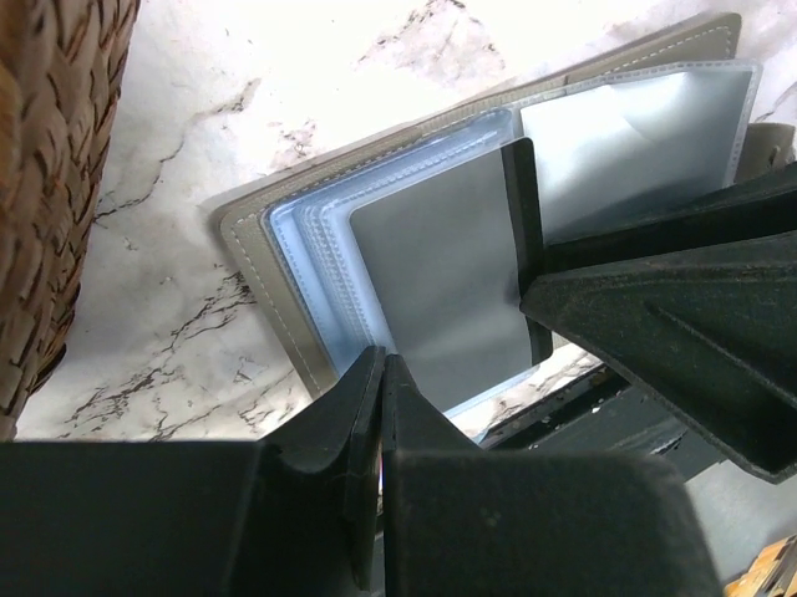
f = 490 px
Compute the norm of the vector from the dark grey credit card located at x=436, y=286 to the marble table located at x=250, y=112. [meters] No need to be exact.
0.07 m
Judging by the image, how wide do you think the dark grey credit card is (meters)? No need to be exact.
0.05 m
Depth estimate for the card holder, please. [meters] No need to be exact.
0.13 m
